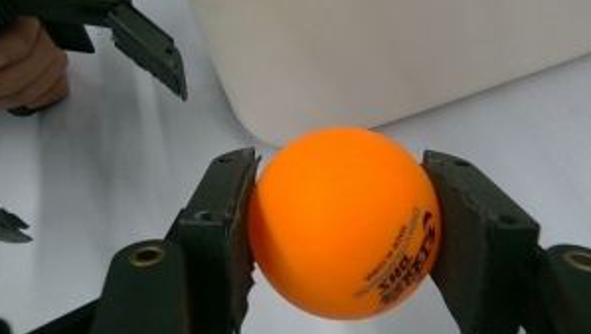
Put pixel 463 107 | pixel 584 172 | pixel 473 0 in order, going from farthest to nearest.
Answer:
pixel 463 107, pixel 584 172, pixel 473 0

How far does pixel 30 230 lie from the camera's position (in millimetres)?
216

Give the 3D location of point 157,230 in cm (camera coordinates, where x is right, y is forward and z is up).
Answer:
(-6.7, 20.9, -3.1)

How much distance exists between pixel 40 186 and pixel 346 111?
167 millimetres

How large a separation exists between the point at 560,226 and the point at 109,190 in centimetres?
21.8

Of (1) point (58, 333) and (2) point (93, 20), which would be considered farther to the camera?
(2) point (93, 20)

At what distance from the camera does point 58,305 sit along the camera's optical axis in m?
0.197

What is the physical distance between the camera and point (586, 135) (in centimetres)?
21.2

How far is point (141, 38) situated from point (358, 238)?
137mm

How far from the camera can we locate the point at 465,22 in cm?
16.7

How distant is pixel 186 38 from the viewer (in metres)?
0.269

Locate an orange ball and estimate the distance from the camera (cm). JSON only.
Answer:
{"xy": [342, 222], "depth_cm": 6.3}

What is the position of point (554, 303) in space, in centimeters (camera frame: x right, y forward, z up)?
(3.7, 6.1, -1.9)

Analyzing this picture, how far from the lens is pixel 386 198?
0.215ft

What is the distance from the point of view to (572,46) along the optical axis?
211mm

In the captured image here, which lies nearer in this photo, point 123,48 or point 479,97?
point 123,48

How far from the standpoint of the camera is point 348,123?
0.206 m

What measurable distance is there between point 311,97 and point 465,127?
90mm
